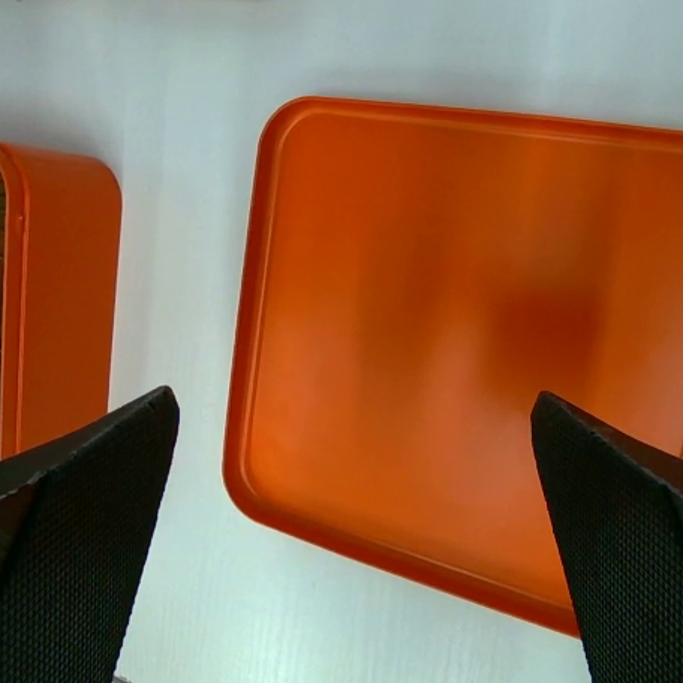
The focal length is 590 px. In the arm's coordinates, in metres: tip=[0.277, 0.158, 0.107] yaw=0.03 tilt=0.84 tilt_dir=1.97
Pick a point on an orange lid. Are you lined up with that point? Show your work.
Orange lid: at (453, 264)
Going straight down, the gripper lands at: (442, 357)
Gap right in the image ≈ 0.004 m
Gap up in the image ≈ 0.037 m
Image right, in the arm's axes = (cos(yaw), sin(yaw)) = (cos(0.03), sin(0.03)) = (1.000, 0.030)
Image up, in the arm's axes = (-sin(yaw), cos(yaw)) = (-0.030, 1.000)
Move = gap right × image right + gap up × image up = 0.004 × (1.000, 0.030) + 0.037 × (-0.030, 1.000) = (0.003, 0.037) m
Target = tip + move = (0.277, 0.158) + (0.003, 0.037) = (0.280, 0.195) m
Length of the move = √(0.003² + 0.037²) = 0.037 m
Lined up (within 0.02 m)? 0.037 ≥ 0.02, so no
